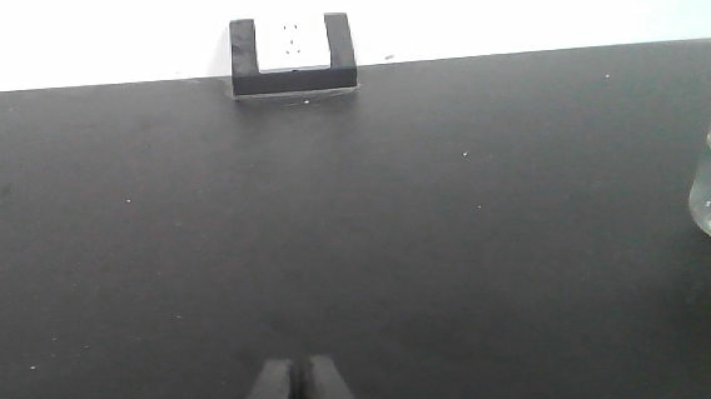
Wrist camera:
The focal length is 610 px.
<question>how far do I still have to push forward to be even with the glassware at x=702, y=196
(1) 27.9 cm
(2) 17.0 cm
(3) 10.3 cm
(4) 45.9 cm</question>
<answer>(1)</answer>
